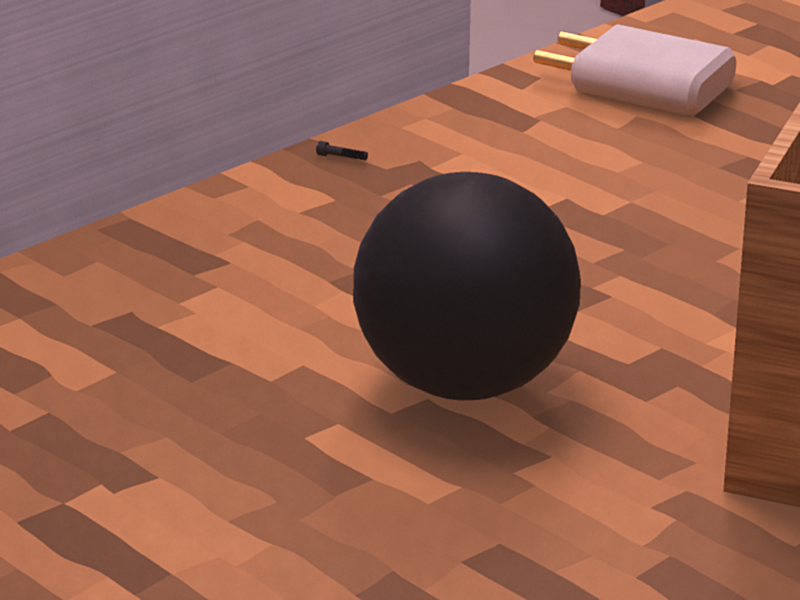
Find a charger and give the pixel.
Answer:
(646, 68)

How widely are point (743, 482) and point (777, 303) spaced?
2.05 inches

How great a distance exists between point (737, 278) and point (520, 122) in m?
0.125

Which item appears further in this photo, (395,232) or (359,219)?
(359,219)

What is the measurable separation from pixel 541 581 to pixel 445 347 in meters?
0.074

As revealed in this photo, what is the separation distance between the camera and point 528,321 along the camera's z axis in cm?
68.2

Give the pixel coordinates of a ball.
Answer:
(466,286)

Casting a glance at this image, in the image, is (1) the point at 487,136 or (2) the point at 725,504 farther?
(1) the point at 487,136

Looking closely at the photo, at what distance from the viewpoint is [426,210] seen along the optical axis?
68.6cm

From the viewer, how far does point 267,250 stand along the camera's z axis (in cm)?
79.1

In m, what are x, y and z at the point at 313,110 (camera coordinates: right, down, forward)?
(-0.036, -0.079, 1.111)

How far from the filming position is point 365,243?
27.49 inches

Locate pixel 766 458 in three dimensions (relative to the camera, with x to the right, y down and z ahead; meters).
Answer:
(0.091, 0.039, 0.666)

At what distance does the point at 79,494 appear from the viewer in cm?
67.0

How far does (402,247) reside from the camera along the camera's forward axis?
26.92 inches

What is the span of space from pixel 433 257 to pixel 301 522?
76 millimetres

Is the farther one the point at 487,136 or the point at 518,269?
the point at 487,136

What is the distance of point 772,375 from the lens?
65.5 cm

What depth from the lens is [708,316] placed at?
2.484ft
